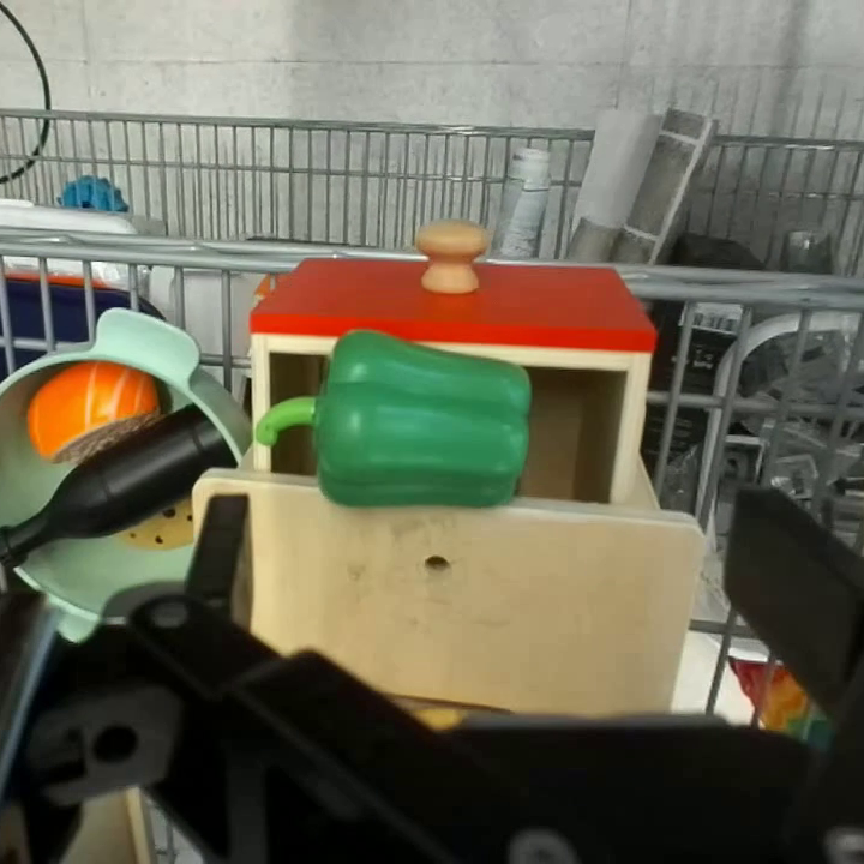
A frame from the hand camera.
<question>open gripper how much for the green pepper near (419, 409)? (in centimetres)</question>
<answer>4.4 cm</answer>
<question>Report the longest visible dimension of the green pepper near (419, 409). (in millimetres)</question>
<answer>66 mm</answer>
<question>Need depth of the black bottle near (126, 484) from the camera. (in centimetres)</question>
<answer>33.7 cm</answer>
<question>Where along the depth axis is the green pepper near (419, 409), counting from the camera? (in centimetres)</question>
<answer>22.4 cm</answer>
